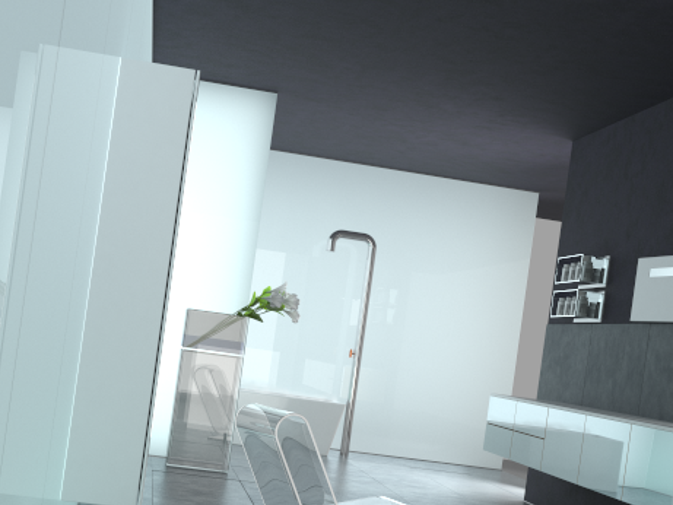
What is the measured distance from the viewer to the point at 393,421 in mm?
17040

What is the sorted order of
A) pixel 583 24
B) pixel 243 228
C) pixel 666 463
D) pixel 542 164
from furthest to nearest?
pixel 542 164, pixel 243 228, pixel 583 24, pixel 666 463

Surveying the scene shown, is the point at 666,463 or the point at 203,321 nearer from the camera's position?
the point at 666,463

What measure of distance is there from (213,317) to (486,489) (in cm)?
391

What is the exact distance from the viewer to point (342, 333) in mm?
17013

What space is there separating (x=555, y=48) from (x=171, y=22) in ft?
10.5

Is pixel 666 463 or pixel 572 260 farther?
pixel 572 260

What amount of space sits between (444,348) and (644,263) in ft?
21.9

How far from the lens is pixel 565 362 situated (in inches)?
497

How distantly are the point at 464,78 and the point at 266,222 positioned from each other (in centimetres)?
603

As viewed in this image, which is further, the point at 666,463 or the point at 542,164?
the point at 542,164

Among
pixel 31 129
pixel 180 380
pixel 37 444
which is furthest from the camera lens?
pixel 180 380

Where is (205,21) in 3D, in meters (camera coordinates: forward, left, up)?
(10.68, 1.06, 1.86)

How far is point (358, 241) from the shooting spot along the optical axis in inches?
673

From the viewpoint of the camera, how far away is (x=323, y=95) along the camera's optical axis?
1304cm

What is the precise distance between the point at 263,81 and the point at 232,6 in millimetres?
2649

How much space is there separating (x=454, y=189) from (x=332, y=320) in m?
2.40

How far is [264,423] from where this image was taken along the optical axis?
309 inches

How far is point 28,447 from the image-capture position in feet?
13.1

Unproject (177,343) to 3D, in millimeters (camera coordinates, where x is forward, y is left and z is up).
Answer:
(12894, 1584, -912)

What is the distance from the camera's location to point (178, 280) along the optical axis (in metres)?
12.9

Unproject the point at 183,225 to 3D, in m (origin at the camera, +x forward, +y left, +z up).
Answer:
(12.97, 1.52, 0.26)

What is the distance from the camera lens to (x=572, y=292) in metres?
12.2
